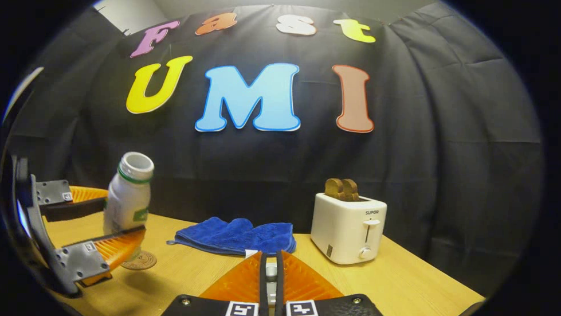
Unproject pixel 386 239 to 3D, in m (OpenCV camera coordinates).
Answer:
(0.357, 0.289, 0.470)

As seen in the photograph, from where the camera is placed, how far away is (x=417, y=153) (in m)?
0.526

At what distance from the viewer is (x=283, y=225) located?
0.513 metres

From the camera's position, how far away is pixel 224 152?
591mm

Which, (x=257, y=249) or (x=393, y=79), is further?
(x=393, y=79)

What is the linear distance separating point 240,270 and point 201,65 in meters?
0.818

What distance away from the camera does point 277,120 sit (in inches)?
23.67

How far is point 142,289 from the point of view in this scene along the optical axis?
0.159 m

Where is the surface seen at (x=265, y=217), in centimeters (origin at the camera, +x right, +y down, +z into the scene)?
(-5.0, 22.4, 58.1)

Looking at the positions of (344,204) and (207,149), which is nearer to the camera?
(344,204)

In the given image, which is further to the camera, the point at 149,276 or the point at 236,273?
the point at 149,276

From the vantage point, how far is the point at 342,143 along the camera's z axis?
0.606 metres

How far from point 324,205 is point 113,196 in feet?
1.485

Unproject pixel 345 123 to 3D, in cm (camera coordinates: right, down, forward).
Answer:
(23.0, -14.1, 61.1)

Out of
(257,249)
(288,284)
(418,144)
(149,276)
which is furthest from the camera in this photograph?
(418,144)

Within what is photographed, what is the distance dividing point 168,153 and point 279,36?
2.449ft

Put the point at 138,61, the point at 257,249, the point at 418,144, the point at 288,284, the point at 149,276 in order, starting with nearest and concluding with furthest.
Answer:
the point at 288,284, the point at 149,276, the point at 257,249, the point at 418,144, the point at 138,61

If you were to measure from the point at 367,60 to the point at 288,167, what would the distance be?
0.663m

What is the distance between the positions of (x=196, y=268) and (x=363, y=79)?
88.2 cm

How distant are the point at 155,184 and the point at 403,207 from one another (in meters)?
0.944

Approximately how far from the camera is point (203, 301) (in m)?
0.051

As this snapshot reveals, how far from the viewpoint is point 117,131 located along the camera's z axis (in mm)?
573

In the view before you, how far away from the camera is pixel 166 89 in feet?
1.925
